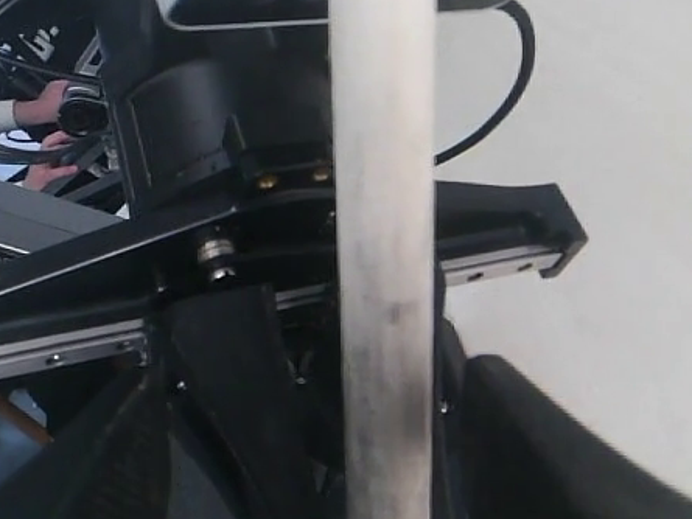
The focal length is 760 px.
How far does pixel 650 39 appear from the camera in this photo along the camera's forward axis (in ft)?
1.805

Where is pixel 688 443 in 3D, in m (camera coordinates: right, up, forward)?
(0.164, -0.088, 0.391)

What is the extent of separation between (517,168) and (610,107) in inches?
3.09

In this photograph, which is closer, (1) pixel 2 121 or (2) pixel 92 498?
(2) pixel 92 498

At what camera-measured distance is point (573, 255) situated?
192mm

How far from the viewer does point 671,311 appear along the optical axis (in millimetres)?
432

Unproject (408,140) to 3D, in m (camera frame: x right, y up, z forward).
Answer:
(0.008, 0.015, 0.097)

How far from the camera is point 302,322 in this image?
16.7cm

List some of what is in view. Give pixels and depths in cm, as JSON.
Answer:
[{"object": "held drumstick", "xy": [384, 173], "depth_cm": 9.8}]

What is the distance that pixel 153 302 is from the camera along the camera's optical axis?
0.512 feet

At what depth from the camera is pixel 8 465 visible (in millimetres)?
3064

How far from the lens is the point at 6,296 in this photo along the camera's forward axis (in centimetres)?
14.7

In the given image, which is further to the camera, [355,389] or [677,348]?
[677,348]

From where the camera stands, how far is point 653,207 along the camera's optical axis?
1.559ft

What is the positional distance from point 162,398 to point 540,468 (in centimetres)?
5.5

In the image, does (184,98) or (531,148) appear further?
(531,148)

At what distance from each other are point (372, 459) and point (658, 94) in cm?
47.2

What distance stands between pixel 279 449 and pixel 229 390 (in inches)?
0.55
